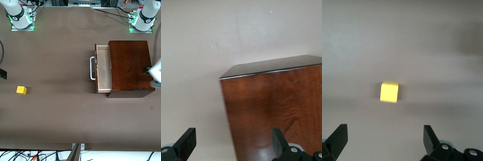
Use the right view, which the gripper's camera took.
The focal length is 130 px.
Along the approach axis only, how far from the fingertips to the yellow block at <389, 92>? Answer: Something like 9 inches.
